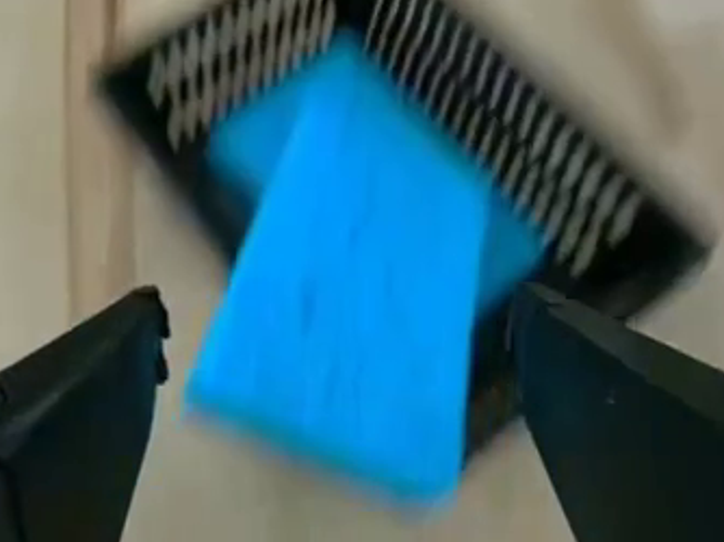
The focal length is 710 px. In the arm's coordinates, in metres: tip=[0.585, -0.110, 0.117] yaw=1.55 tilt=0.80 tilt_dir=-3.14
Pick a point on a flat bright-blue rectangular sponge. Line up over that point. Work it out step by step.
Flat bright-blue rectangular sponge: pixel (350, 285)
Spot straight below the gripper: (330, 377)
Offset right in the picture: about 0.005 m
Offset up in the picture: about 0.024 m
Picture right, in the arm's axes = (cos(yaw), sin(yaw)) = (cos(1.55), sin(1.55)) = (0.021, 1.000)
Picture up, in the arm's axes = (-sin(yaw), cos(yaw)) = (-1.000, 0.021)
Move = offset right * picture right + offset up * picture up = 0.005 * (0.021, 1.000) + 0.024 * (-1.000, 0.021) = (-0.024, 0.006) m
Goal = tip + move = (0.585, -0.110) + (-0.024, 0.006) = (0.561, -0.104) m
Distance to move = sqrt((-0.024)^2 + 0.006^2) = 0.025 m
Lined up before moving (within 0.02 m)? 0.025 >= 0.02, so no
